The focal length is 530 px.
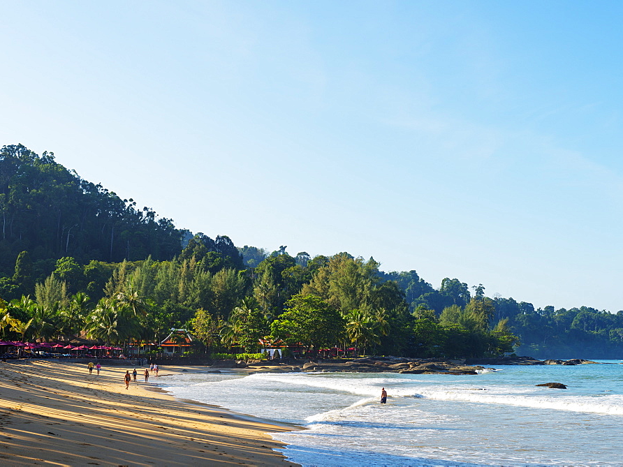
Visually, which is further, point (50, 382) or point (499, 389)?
point (499, 389)

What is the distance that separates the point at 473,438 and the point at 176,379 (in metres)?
40.1

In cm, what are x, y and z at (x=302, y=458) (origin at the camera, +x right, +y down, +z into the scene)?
(-27, 644, 1523)

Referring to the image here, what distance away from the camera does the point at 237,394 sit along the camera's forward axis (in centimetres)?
3851

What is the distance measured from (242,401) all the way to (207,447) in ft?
61.8

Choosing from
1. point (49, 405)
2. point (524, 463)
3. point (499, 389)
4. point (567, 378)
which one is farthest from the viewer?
point (567, 378)

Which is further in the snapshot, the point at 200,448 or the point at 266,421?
the point at 266,421

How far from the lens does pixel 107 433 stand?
1433cm

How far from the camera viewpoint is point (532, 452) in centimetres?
1774

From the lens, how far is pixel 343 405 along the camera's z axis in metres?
31.6

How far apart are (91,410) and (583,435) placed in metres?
19.2

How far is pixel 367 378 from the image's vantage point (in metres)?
61.7

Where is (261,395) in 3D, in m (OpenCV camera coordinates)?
(-3.55, 11.52, 37.94)

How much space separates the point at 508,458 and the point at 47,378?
32705 mm

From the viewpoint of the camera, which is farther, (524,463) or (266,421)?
(266,421)

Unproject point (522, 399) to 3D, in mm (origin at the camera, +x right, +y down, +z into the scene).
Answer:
(14434, 11401, 36554)

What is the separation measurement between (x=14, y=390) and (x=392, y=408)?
19.1 meters

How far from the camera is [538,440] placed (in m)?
20.3

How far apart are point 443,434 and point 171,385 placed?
2969 cm

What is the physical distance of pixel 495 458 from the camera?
1658cm

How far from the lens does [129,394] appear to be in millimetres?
31198

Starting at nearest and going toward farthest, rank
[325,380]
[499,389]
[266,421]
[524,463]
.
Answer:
[524,463]
[266,421]
[499,389]
[325,380]

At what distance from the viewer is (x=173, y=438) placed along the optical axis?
15.1m
